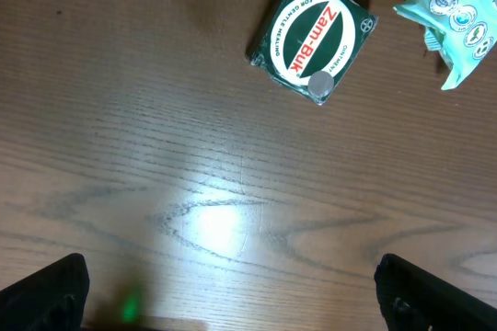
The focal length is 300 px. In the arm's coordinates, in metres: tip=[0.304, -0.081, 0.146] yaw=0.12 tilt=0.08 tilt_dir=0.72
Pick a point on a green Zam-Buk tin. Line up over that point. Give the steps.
Green Zam-Buk tin: at (314, 33)
Going straight down, the gripper lands at: (216, 128)
Offset right in the picture ≈ 0.061 m
Offset up in the picture ≈ 0.071 m
Picture right, in the arm's axes = (cos(yaw), sin(yaw)) = (cos(0.12), sin(0.12)) = (0.993, 0.120)
Picture up, in the arm's axes = (-sin(yaw), cos(yaw)) = (-0.120, 0.993)
Move = offset right · picture right + offset up · picture up = 0.061 · (0.993, 0.120) + 0.071 · (-0.120, 0.993) = (0.052, 0.078) m
Goal = tip + move = (0.304, -0.081) + (0.052, 0.078) = (0.356, -0.003) m
Length of the move = √(0.052² + 0.078²) = 0.094 m
Lined up to begin with (within 0.02 m)? 0.094 ≥ 0.02, so no
